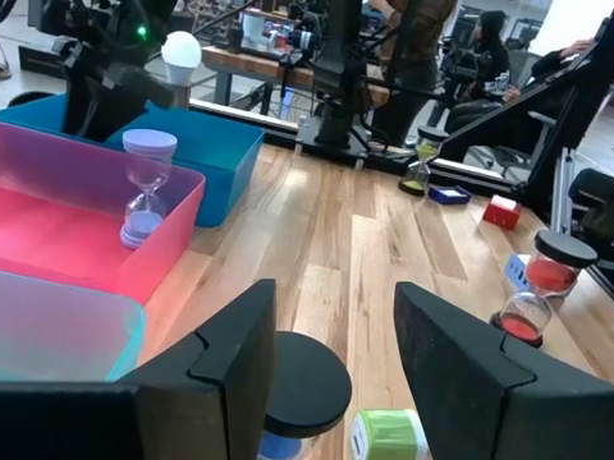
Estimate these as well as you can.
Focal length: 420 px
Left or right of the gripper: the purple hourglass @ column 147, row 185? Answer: left
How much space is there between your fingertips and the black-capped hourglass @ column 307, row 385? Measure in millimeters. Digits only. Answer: 60
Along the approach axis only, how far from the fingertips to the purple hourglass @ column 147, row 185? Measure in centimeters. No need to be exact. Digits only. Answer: 26
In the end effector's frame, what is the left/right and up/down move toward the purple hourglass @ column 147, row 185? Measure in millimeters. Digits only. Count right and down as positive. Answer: (-144, 29)
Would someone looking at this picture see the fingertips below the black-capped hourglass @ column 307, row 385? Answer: no
